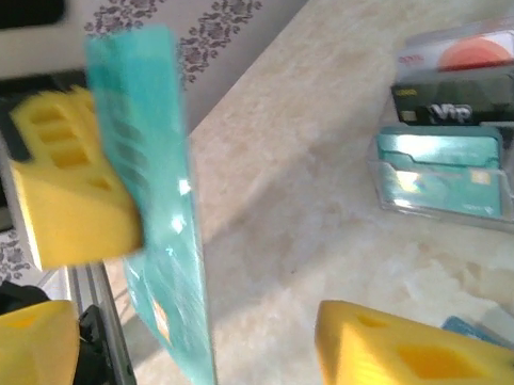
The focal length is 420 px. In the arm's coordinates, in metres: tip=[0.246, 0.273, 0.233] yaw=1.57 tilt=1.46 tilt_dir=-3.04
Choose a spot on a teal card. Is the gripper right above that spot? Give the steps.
Teal card: pixel (157, 211)
Where the gripper would land: (198, 321)
Offset right in the picture ~ 0.004 m
Offset up in the picture ~ 0.017 m
Picture right, in the arm's axes = (cos(yaw), sin(yaw)) = (cos(1.57), sin(1.57)) = (0.001, 1.000)
Picture up, in the arm's axes = (-sin(yaw), cos(yaw)) = (-1.000, 0.001)
Move = offset right * picture right + offset up * picture up = 0.004 * (0.001, 1.000) + 0.017 * (-1.000, 0.001) = (-0.017, 0.004) m
Goal = tip + move = (0.246, 0.273) + (-0.017, 0.004) = (0.229, 0.277) m
Distance to move = sqrt((-0.017)**2 + 0.004**2) = 0.017 m
Lined up (within 0.02 m)? 0.017 < 0.02, so yes
